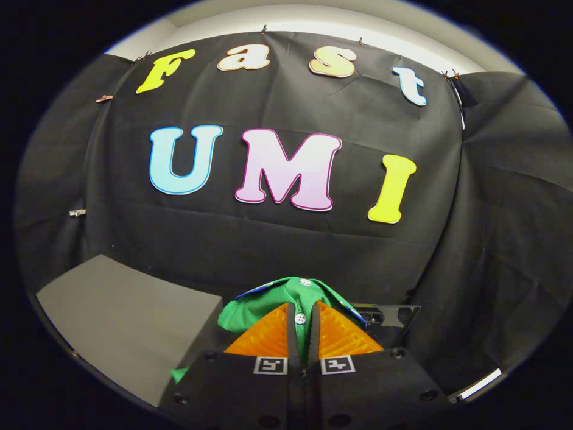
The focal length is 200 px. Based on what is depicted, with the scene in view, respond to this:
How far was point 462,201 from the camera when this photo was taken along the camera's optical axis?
636mm

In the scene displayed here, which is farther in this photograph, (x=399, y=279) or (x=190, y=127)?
(x=399, y=279)

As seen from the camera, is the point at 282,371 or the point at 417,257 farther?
the point at 417,257

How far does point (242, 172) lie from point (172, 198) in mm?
307

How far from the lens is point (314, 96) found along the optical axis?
626 mm

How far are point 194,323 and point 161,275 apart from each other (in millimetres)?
697

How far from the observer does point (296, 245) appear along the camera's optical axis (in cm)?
73.8

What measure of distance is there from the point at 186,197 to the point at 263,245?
0.370m

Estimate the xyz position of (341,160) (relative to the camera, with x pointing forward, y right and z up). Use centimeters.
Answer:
(67.7, 19.3, 22.8)

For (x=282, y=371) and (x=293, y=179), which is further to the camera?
(x=293, y=179)

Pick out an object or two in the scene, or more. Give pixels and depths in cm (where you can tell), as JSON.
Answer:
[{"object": "flat grey table", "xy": [123, 320]}, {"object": "green garment", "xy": [276, 301]}, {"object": "dark glossy panel", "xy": [391, 317]}, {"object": "black cloth wall", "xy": [276, 240], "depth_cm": 73.5}]

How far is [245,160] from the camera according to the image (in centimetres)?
68.0

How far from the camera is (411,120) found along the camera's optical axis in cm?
63.3

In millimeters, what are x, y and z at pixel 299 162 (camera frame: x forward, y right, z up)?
(681, 42, 211)

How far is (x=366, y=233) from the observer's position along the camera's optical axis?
726 millimetres

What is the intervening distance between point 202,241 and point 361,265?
648 mm

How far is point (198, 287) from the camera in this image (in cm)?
76.9

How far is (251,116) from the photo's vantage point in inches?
25.34
